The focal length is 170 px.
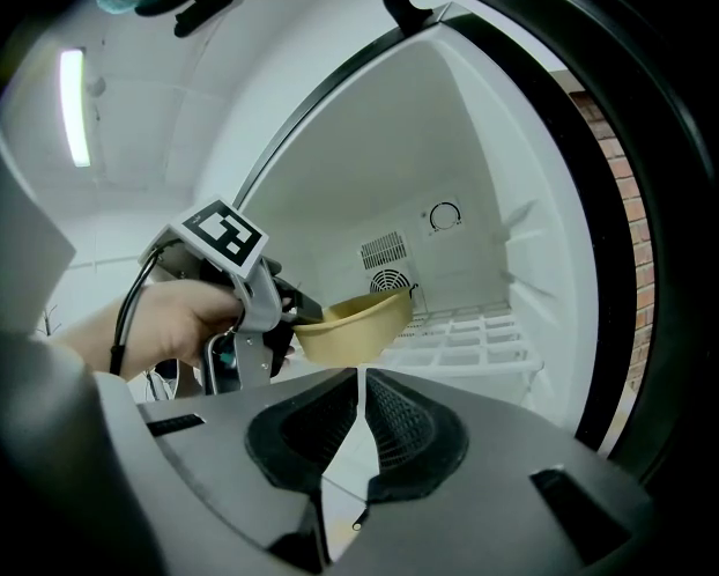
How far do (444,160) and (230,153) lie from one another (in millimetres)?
1451

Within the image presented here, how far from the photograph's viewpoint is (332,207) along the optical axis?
23.3cm

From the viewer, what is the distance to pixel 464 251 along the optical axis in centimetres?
23.1

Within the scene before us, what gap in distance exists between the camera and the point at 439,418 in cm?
5.4

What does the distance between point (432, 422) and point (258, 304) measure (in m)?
0.123

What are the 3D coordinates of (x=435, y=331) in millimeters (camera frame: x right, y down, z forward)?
(87, 50, 190)

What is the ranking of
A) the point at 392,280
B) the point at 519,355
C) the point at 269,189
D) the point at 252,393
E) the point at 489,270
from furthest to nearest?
the point at 392,280, the point at 489,270, the point at 269,189, the point at 519,355, the point at 252,393

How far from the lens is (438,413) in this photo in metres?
0.057

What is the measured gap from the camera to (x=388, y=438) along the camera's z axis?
76 mm

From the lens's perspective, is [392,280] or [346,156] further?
[392,280]

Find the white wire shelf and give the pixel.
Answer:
(477, 334)

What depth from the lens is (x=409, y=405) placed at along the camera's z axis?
0.217ft

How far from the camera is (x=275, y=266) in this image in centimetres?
15.3

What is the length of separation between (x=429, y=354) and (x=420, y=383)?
0.214 ft

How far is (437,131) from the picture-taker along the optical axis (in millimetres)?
110

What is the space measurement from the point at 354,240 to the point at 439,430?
0.334 m

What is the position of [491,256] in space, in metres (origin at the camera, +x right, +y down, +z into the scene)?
(0.183, -0.043, 0.205)

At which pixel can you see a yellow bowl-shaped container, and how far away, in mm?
(355, 323), 164 mm

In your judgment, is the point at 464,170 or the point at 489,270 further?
the point at 489,270
